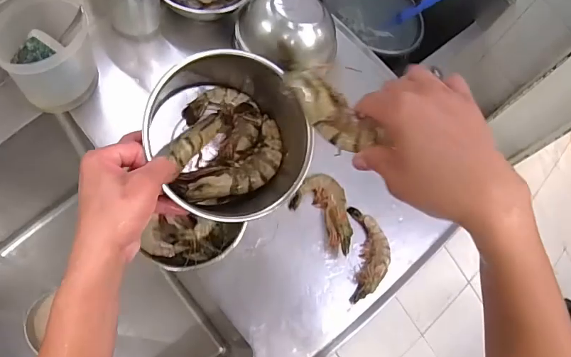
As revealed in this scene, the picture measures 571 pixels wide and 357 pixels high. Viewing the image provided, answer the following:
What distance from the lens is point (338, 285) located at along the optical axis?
0.638 m

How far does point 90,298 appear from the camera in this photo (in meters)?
0.292

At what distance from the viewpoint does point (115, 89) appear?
0.683 meters

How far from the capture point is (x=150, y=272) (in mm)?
953

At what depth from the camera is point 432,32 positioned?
1.152m

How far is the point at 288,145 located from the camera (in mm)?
474

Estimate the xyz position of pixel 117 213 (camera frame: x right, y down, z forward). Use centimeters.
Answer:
(-12.2, 2.4, 30.5)

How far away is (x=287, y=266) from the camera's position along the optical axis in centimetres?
62.3

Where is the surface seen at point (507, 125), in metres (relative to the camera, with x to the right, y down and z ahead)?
(0.635, -0.166, 1.132)

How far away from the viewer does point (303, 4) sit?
0.660 m

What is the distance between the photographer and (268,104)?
0.488 metres

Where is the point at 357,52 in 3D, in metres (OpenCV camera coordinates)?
(0.138, -0.229, 0.779)
